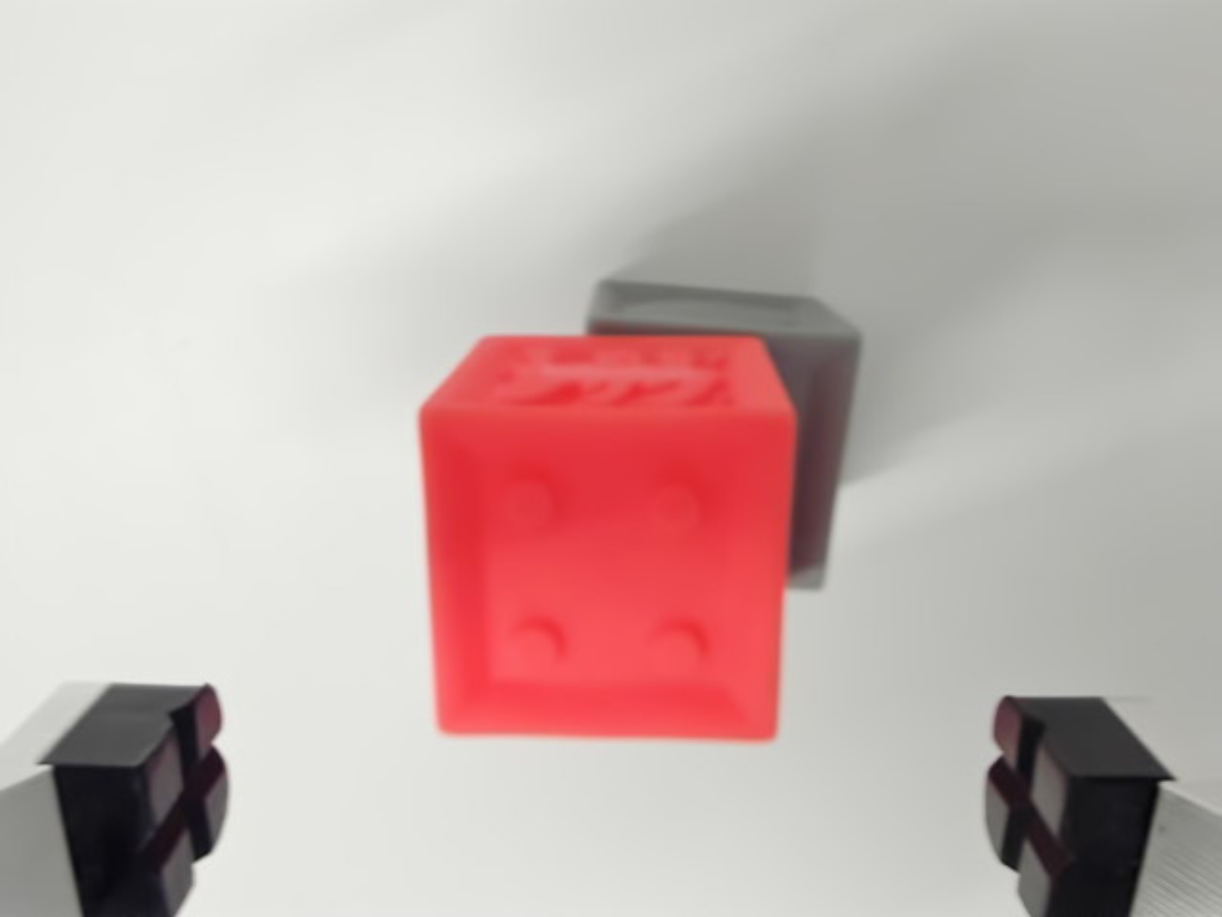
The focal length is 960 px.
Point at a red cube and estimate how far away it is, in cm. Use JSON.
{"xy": [608, 476], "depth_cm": 13.8}
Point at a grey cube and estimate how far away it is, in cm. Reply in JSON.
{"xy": [812, 342], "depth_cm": 18.4}
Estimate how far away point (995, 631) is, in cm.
25.9
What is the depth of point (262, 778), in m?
0.276
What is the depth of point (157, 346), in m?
0.240
